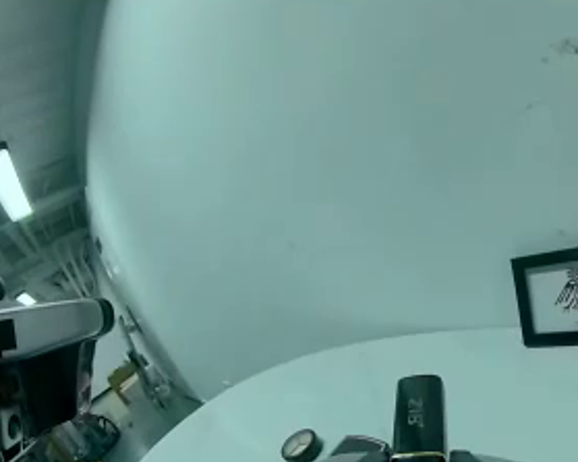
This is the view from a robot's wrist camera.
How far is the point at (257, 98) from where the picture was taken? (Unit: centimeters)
61.1 centimetres

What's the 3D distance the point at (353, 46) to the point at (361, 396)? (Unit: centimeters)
48.5 centimetres

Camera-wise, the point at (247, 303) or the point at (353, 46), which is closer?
The point at (353, 46)

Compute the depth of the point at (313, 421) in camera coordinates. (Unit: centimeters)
38.9 centimetres

